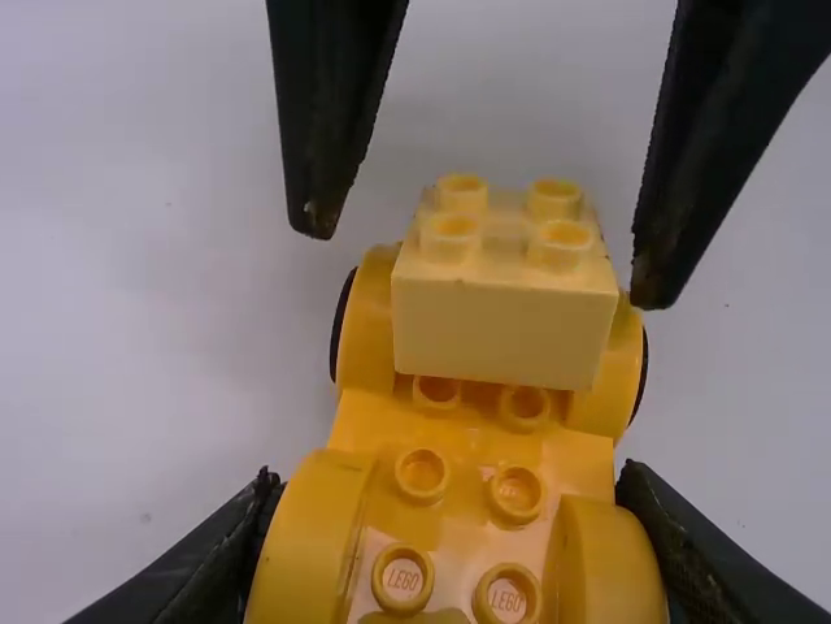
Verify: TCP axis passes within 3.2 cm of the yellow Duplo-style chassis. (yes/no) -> Yes.
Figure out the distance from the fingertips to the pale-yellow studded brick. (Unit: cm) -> 3.9 cm in a straight line.
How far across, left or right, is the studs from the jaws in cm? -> 0.4 cm to the left, approximately.
